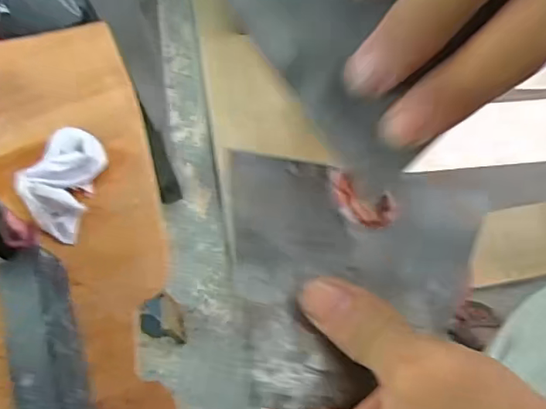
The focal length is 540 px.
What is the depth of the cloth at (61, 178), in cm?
66.8
